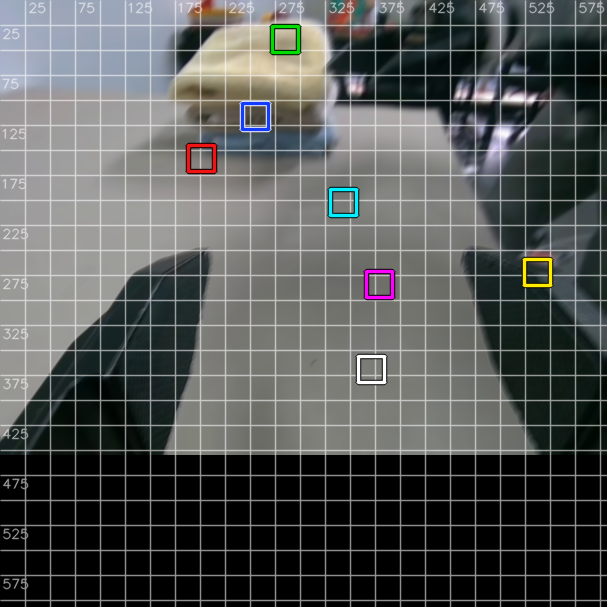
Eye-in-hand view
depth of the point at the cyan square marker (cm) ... 36.2
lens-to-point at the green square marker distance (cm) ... 42.2
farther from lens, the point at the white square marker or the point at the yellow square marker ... point at the white square marker
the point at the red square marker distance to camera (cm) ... 45.4
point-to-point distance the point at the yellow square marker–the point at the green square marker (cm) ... 41.8
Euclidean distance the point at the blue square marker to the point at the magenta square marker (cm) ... 26.6
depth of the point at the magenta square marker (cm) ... 25.6
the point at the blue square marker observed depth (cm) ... 43.2
